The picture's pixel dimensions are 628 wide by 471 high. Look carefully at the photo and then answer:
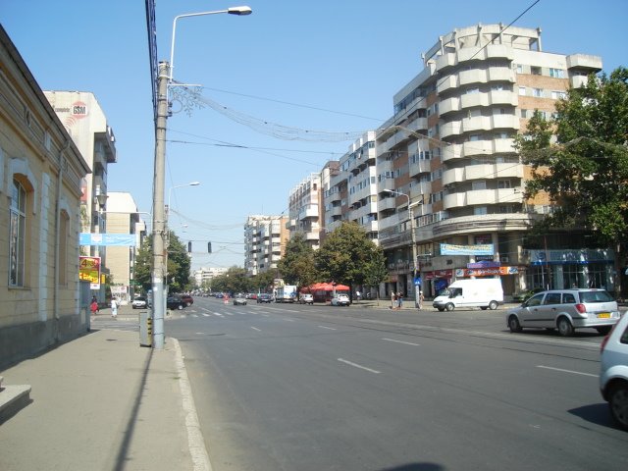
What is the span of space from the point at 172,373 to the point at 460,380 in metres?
6.16

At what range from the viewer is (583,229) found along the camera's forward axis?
55.8 meters

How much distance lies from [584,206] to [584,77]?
64.5 feet

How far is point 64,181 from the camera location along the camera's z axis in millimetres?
18031

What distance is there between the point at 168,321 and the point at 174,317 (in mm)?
5307

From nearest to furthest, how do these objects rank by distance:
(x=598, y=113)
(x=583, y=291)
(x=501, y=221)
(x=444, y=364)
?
(x=444, y=364), (x=583, y=291), (x=598, y=113), (x=501, y=221)

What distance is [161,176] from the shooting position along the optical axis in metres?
16.6

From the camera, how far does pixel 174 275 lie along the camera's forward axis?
242 ft

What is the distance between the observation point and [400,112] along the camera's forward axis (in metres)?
67.8

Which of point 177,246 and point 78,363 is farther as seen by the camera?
point 177,246

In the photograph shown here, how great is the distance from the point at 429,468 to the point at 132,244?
99.5 ft

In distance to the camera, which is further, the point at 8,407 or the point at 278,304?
the point at 278,304

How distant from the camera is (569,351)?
13766 mm

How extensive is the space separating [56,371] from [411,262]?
56.2m

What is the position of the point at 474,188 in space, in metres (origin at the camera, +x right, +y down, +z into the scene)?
(16.74, -4.86, 54.75)

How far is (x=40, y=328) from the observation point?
14773mm

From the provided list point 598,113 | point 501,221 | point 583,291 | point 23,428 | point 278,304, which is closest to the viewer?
point 23,428

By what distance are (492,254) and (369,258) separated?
1541 centimetres

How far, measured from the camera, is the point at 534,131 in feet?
162

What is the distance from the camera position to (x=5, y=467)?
5.04m

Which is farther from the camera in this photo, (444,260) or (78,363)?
(444,260)

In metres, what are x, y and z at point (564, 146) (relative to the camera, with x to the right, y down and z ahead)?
(21.23, -7.52, 44.44)

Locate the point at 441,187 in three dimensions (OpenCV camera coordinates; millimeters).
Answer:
(14080, -5273, 58156)
